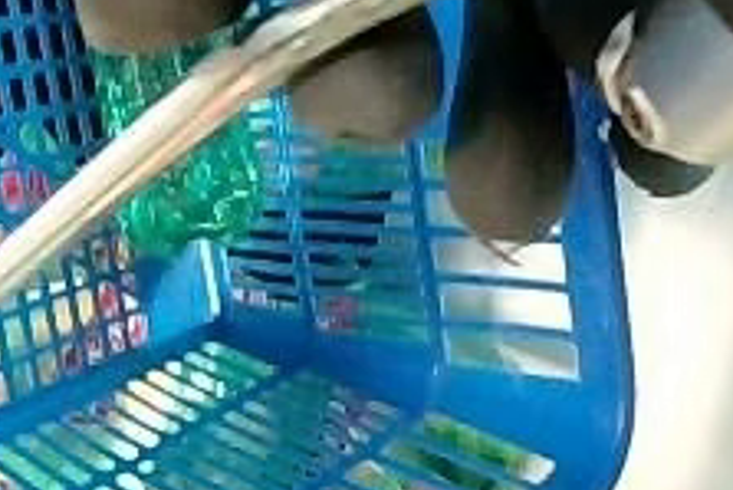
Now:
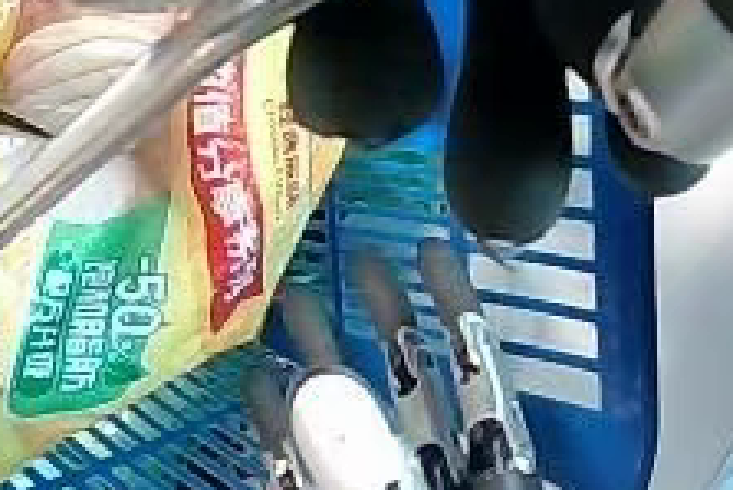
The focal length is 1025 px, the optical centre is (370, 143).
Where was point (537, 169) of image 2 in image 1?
moved
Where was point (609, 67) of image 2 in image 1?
on the gripper
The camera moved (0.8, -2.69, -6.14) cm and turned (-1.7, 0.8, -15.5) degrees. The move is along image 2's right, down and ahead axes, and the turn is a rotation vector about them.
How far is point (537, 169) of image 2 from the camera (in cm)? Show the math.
Same point in image 1: it moved, so can't triangulate
Estimated depth ≈ 13.6 cm
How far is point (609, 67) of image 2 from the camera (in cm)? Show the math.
Same point in image 1: it moves with the camera, so can't triangulate
Estimated depth ≈ 11.0 cm
